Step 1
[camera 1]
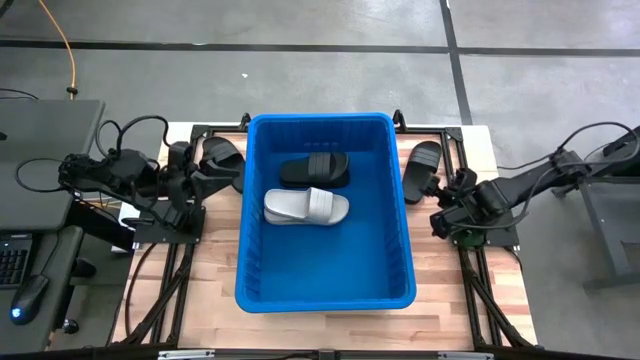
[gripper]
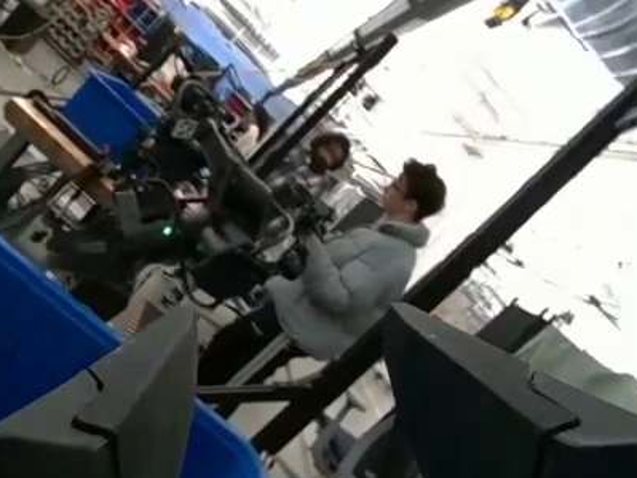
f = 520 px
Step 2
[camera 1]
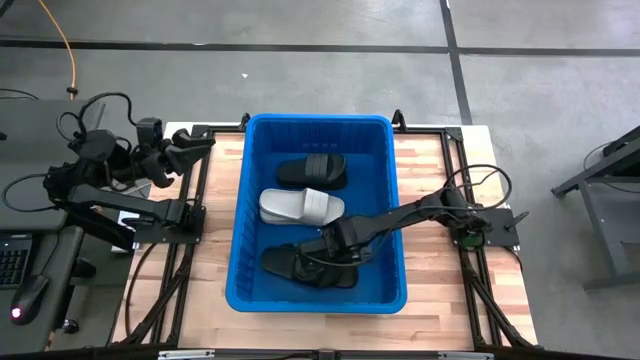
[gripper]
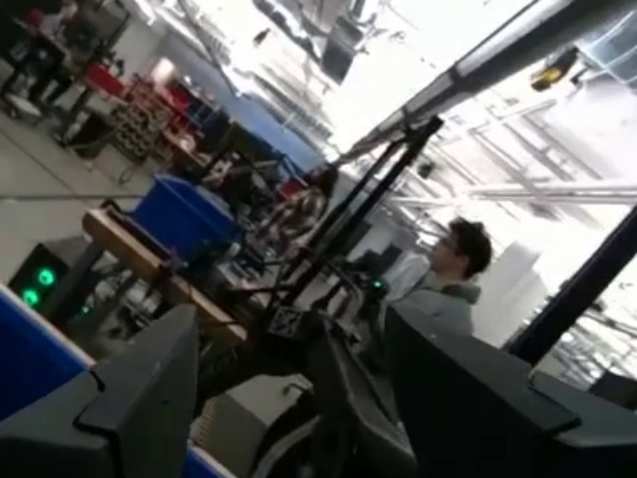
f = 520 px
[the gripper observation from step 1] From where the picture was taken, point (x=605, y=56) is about 240.1 centimeters away.
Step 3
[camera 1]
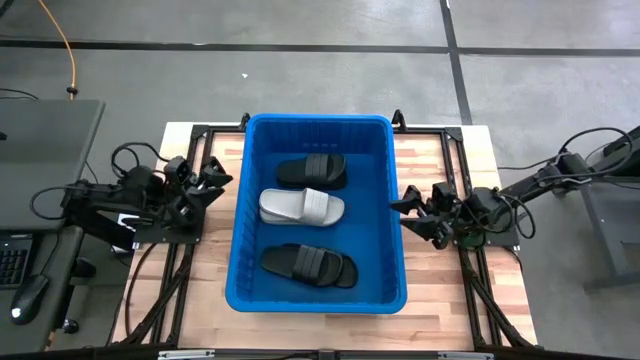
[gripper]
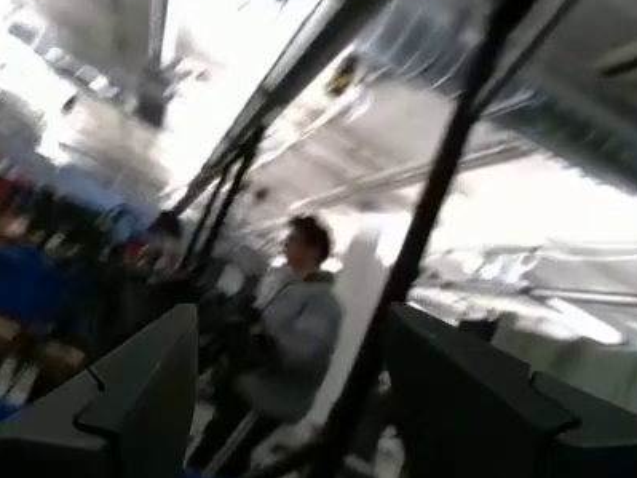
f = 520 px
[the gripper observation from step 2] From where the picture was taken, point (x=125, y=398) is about 6.2 centimeters away.
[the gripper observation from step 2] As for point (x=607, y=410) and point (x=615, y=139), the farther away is point (x=615, y=139).
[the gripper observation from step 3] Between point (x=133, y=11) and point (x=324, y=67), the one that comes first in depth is point (x=324, y=67).
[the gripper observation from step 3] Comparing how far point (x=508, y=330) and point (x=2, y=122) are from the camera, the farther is point (x=2, y=122).
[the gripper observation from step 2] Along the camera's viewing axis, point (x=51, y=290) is 206.0 centimeters out.
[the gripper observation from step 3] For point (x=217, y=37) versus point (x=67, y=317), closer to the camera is point (x=67, y=317).
